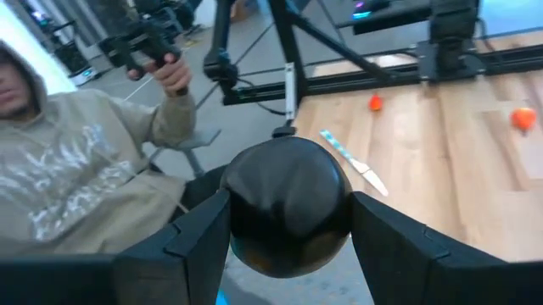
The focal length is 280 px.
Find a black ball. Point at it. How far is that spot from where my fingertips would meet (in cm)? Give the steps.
Where the fingertips would meet: pixel (296, 201), depth ≈ 10.9 cm
Black ball: pixel (285, 181), depth ≈ 9.8 cm
Forward = object depth - fingertip depth = 9.8 - 10.9 = -1.1 cm
Right of the fingertips ≈ -0.5 cm
Down from the fingertips ≈ -0.9 cm
Total distance = √(forward² + right² + down²) = √((-1.1)² + (-0.5)² + (-0.9)²) = 1.5 cm
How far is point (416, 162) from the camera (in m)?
0.494
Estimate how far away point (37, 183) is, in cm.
55.3
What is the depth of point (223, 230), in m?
0.089
